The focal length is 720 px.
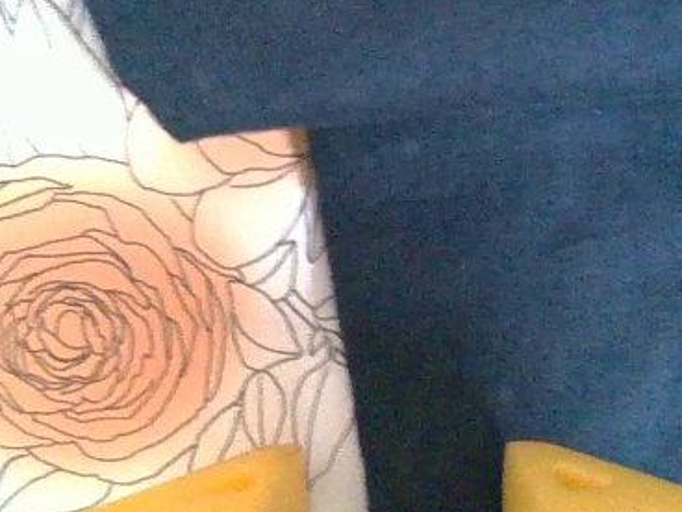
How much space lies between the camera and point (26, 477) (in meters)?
0.10

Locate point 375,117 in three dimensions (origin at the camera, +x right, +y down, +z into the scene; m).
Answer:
(0.004, -0.016, 0.085)

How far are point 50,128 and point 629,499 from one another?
0.08 metres

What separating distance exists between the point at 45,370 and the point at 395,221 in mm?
48

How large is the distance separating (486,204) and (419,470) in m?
0.04

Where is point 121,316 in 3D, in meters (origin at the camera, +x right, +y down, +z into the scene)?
(-0.027, 0.007, 0.093)

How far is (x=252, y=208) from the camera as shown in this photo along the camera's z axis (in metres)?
0.09

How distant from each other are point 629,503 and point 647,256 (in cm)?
3.1

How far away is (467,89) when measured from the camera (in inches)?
3.27

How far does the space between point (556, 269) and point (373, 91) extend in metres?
0.03

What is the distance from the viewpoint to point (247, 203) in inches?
3.51

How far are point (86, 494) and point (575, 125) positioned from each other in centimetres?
7.9

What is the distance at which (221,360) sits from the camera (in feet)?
0.31

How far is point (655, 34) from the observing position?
0.08m

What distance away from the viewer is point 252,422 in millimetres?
95

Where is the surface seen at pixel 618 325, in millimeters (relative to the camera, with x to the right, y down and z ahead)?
(35, 9, 90)

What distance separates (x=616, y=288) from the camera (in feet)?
0.29

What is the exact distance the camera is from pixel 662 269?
0.09 meters
